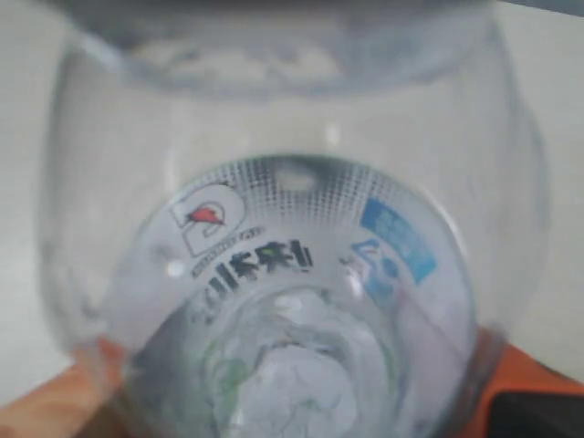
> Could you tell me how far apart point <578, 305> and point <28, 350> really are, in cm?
My estimate is 41.8 cm.
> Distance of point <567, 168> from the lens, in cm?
Its depth is about 38.2 cm.
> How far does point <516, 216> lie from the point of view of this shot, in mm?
Around 366 mm.
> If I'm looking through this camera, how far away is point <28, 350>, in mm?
About 358 mm.
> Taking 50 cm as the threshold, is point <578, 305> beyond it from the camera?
no
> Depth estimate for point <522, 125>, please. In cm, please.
I'd say 40.8 cm.
